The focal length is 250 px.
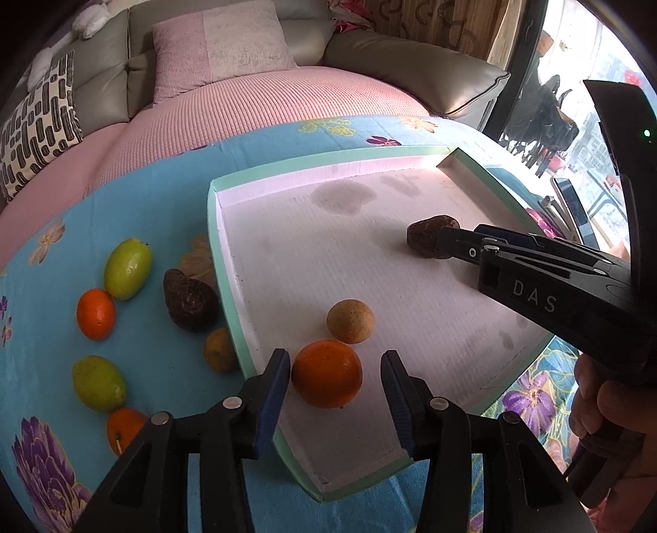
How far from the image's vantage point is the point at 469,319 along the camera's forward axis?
167mm

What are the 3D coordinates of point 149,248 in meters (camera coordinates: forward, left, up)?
(0.161, 0.147, 0.033)

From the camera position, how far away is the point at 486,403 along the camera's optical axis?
11.5 cm

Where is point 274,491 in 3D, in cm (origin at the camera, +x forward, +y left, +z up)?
(10.3, 3.2, -11.2)

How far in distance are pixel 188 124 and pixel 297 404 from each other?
442 mm

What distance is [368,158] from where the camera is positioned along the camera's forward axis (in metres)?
0.230

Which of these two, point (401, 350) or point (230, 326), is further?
point (401, 350)

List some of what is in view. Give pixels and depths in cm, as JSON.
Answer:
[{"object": "white tray", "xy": [214, 229], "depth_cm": 15.3}, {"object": "dark fruit", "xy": [189, 300], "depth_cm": 13.2}, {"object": "tan round fruit", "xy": [350, 320], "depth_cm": 13.4}, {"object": "orange", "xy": [327, 379], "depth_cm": 11.5}]

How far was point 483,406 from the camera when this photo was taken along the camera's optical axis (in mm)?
113

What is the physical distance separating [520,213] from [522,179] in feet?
0.592

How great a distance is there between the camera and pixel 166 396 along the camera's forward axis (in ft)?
0.402

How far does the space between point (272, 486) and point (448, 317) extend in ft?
0.520

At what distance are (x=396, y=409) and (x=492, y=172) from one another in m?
0.363

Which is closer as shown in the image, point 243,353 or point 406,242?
point 243,353

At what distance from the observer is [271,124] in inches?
13.24

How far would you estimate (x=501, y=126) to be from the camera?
713mm

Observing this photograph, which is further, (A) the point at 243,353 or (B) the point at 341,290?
(B) the point at 341,290

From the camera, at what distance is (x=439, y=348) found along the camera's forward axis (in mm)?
154
